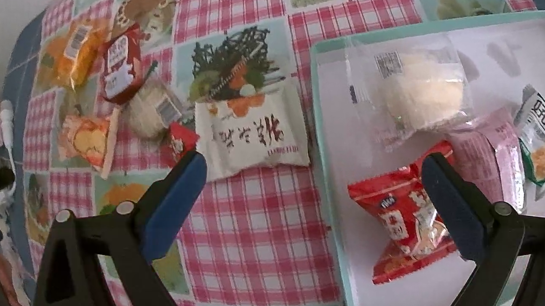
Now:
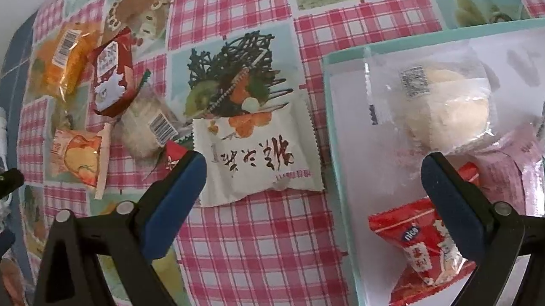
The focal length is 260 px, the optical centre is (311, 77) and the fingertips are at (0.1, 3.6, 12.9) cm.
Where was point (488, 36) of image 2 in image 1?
[468, 29]
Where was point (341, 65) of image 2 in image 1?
[328, 54]
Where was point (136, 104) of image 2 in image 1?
[143, 90]
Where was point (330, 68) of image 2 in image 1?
[318, 57]
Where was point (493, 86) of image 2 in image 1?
[471, 74]
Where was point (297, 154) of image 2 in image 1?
[286, 131]
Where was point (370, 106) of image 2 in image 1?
[350, 87]
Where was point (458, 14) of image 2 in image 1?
[439, 10]
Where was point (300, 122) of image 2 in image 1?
[290, 104]
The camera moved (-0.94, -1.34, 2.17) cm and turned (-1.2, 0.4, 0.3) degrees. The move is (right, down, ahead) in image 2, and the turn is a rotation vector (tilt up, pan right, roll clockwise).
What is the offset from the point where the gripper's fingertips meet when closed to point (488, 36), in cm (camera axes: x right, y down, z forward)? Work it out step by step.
In image 1: (468, 29)
Lens distortion: too large to triangulate
Estimated depth ≈ 17.9 cm
Right of the camera ≈ 14.8 cm
Down from the camera ≈ -3.4 cm
From the fingertips = (right, down, depth) - fingertips = (14.8, -3.4, 17.9) - (0.1, 3.6, 12.9) = (14.7, -7.0, 5.0) cm
If I closed now, would that point be between the fingertips? no
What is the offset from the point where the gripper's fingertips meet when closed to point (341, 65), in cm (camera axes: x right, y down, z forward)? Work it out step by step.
In image 1: (328, 54)
Lens distortion: small
With the camera's turn undone = (328, 54) rotated by (1.2, -0.4, -0.3) degrees = (326, 48)
Parallax in y = 48 - 65 = -17 px
Pixels from centre = 48 - 77 = -29 px
Depth = (focal length × move down - pixels from centre × move ahead) / parallax = (260 × (-1.34) - (-29) × 2.17) / (-17) = (-348.4 - (-62.93)) / (-17) = -285.47 / (-17) = 16.8 cm
Right of the camera = (x - centre x) × depth / focal length = (341 - 311) × 16.8 / 260 = 1.9 cm
Down from the camera = (y - centre y) × depth / focal length = (65 - 77) × 16.8 / 260 = -0.8 cm
From the fingertips = (right, down, depth) - fingertips = (1.9, -0.8, 16.8) - (0.1, 3.6, 12.9) = (1.8, -4.4, 3.9) cm
If I closed now, would that point be between the fingertips? no
